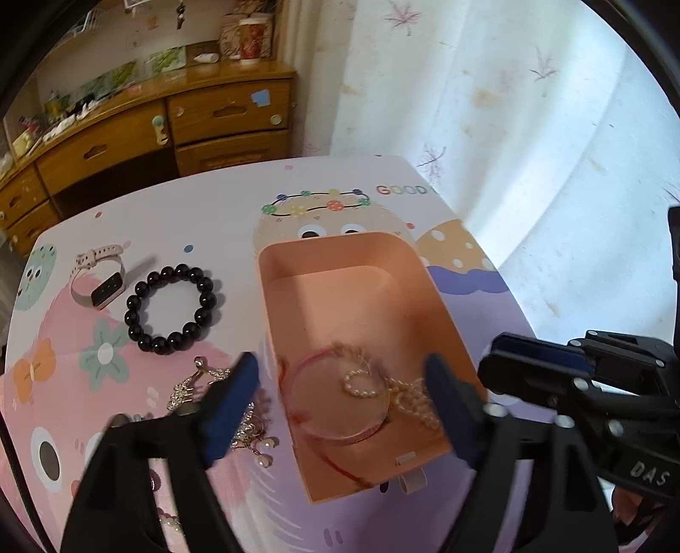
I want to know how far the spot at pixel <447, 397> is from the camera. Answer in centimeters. 8.3 centimeters
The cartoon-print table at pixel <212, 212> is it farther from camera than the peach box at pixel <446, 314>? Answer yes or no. Yes
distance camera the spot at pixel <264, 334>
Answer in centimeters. 20.2 centimeters
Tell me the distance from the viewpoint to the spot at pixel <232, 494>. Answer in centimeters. 13.0 centimeters
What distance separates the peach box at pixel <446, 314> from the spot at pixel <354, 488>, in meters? 0.133 meters
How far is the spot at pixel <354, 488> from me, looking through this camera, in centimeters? 11.1 centimeters
